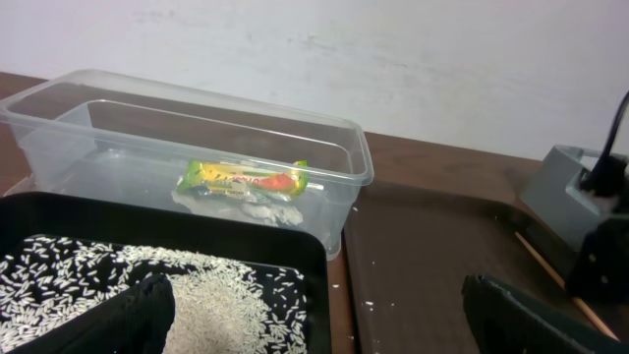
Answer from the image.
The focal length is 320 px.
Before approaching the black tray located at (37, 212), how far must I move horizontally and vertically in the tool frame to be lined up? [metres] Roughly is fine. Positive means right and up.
-0.24, -0.07
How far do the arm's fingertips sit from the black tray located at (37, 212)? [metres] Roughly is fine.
0.30
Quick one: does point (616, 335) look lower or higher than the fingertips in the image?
lower
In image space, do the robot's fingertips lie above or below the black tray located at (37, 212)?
below
